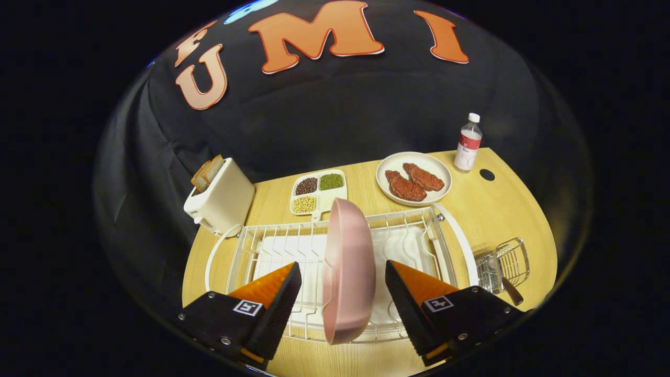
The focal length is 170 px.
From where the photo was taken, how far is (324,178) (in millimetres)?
494

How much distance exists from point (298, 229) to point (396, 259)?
220 millimetres

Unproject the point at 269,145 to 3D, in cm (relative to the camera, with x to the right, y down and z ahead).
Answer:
(-25.7, -20.9, 57.1)

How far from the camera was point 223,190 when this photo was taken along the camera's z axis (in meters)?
0.356

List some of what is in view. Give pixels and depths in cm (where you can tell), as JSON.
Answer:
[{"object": "white toaster", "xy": [222, 199], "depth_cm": 34.7}, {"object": "water bottle", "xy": [468, 144]}, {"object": "white wire dish rack", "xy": [419, 222]}, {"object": "spoon", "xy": [509, 289]}, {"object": "pink plate", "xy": [349, 272]}, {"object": "small wire basket", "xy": [505, 264]}]

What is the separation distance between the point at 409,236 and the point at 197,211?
45.9cm

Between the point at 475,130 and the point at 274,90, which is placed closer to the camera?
the point at 475,130

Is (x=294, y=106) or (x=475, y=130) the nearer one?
(x=475, y=130)

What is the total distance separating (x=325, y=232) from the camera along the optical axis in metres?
0.348

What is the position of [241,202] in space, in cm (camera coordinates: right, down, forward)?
(-27.5, 2.4, 42.3)

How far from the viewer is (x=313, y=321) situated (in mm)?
209

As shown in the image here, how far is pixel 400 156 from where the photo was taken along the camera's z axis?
1.596 feet

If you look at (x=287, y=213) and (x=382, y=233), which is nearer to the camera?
(x=382, y=233)

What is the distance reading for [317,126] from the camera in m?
0.515

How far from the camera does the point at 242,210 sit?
421 mm

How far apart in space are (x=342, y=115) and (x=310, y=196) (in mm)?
300

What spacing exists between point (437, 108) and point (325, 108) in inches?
14.38

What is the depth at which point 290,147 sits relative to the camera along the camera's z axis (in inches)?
22.80
